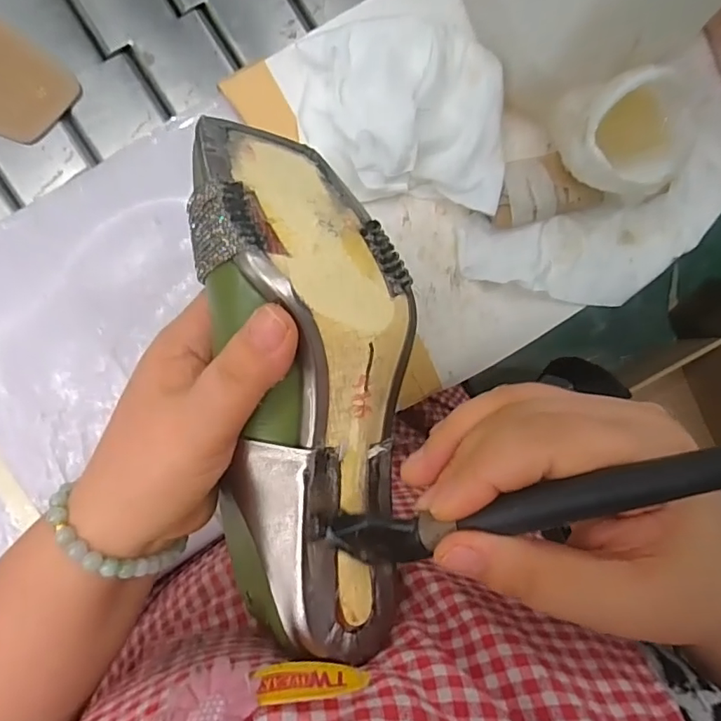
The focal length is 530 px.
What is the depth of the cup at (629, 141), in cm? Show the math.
Opposite edges: (549, 131), (692, 132)
Actual size ≈ 9.0 cm
Apparent size = √((692 − 549)² + (132 − 131)²) = 143 px
Depth = focal length × actual size / apparent size = 530 × 9.0 / 143 = 33.4 cm
